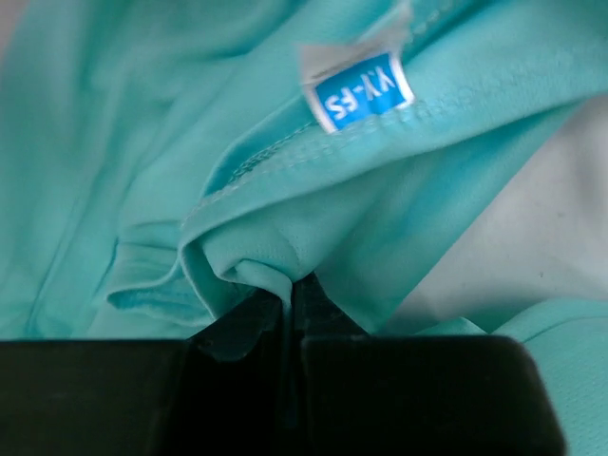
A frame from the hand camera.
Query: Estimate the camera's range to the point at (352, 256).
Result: About 13.8 cm.
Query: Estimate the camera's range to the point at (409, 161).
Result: About 11.8 cm.
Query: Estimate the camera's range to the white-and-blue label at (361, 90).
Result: About 9.9 cm.
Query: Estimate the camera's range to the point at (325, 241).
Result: About 12.2 cm.
